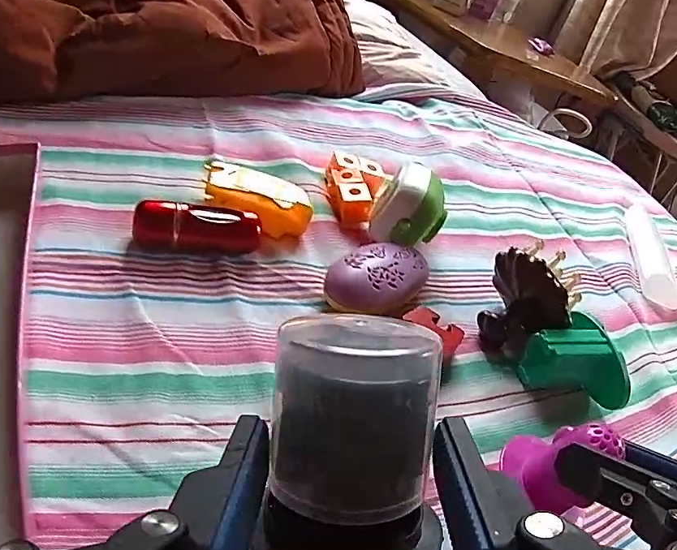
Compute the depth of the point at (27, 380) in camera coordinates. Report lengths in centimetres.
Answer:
17.7 cm
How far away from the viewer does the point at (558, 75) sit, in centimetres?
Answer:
97.5 cm
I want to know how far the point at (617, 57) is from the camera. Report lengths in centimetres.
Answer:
143.9 cm
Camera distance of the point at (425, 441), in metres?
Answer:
0.108 m
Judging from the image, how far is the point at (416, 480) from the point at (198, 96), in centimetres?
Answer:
38.9 cm
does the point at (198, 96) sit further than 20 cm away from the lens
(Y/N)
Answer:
Y
